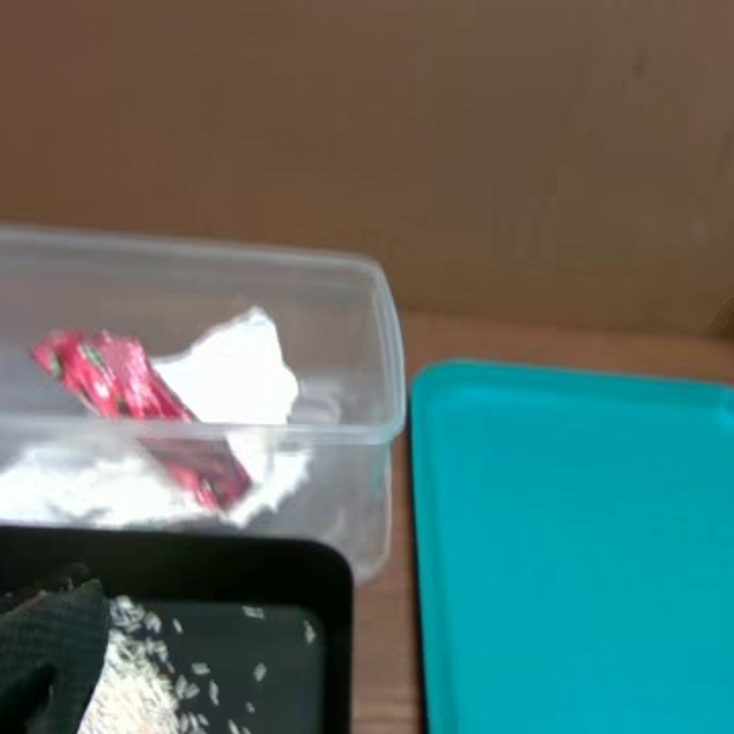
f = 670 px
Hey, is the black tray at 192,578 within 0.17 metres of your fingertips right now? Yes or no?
No.
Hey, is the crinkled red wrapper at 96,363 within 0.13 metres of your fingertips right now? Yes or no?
No.
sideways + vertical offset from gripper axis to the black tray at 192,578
Left 0.116 metres, down 0.165 metres.
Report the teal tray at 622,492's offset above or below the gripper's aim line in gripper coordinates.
Down 0.199 metres.
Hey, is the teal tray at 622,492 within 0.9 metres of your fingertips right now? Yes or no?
Yes.
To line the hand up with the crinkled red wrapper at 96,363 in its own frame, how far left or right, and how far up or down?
Left 0.183 metres, down 0.086 metres.
